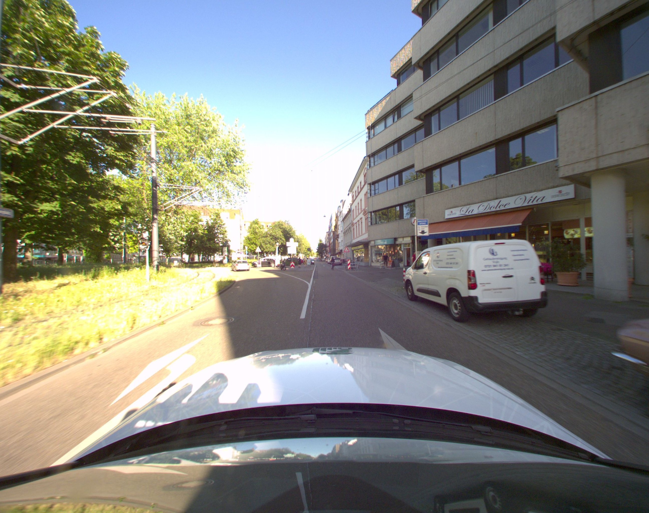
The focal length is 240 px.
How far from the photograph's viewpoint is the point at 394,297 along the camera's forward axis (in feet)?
29.5

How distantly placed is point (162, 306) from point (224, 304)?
78.7 inches

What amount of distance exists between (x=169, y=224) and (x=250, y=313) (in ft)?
90.5

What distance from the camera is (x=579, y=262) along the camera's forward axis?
9.20 meters

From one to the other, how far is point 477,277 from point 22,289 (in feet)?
45.2

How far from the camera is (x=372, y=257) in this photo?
3401 centimetres

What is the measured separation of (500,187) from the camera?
1285cm

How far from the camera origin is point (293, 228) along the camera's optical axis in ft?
199

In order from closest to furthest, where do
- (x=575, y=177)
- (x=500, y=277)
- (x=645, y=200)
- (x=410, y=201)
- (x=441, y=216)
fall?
1. (x=500, y=277)
2. (x=575, y=177)
3. (x=645, y=200)
4. (x=441, y=216)
5. (x=410, y=201)

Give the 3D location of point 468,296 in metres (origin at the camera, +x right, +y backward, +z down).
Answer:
(2.99, -5.20, 0.88)

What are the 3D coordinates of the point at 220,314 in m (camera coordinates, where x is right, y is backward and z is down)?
(-2.99, -6.66, 1.62)

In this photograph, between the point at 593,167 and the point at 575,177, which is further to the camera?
the point at 575,177

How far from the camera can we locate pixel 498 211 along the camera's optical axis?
1296 centimetres

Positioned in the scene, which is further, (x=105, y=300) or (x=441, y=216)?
(x=441, y=216)

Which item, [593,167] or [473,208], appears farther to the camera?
[473,208]

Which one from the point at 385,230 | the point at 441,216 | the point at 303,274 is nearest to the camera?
the point at 441,216

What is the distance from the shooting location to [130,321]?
536 centimetres

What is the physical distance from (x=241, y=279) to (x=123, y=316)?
12366 mm

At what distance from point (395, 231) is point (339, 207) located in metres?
49.8

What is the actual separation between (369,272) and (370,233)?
1164 cm

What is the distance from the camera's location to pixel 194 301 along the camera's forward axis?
8451 mm

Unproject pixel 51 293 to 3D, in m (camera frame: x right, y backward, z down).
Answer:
(-9.48, -8.29, 1.30)

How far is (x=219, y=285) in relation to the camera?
12.0m
